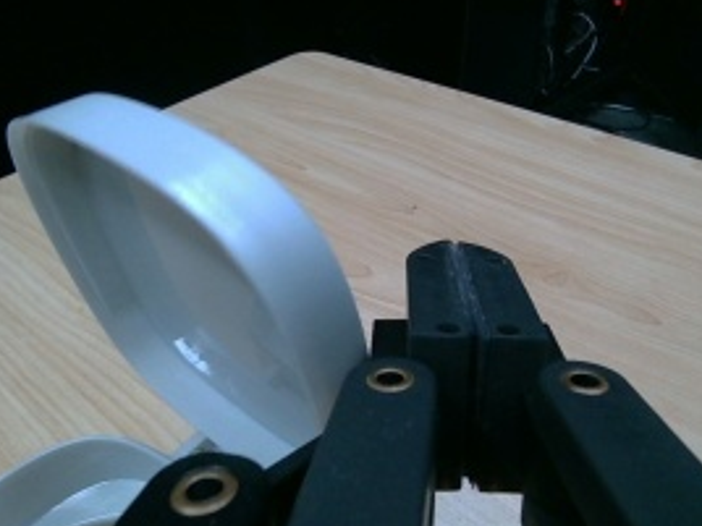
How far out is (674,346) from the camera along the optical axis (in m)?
0.268

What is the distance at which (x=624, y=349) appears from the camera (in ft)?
0.884

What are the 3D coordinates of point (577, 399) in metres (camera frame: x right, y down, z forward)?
(0.027, 0.016, 0.066)

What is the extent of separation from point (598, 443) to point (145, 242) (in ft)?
0.435

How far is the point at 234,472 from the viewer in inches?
2.43

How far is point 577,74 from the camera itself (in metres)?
1.656

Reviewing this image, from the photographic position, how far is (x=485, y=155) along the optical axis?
0.418m

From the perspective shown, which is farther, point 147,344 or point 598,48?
point 598,48

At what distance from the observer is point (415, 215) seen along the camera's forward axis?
36.8 centimetres

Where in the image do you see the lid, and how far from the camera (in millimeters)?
[179, 273], 161 millimeters

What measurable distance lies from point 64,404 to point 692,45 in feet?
5.457

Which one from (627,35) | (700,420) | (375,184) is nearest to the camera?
(700,420)

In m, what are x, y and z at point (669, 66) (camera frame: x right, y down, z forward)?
(0.879, -0.545, 1.497)

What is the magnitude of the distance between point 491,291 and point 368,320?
216mm

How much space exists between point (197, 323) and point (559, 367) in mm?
124

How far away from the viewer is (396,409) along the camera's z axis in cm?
6.6

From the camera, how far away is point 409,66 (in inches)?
57.75

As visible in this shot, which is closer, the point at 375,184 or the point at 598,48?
the point at 375,184
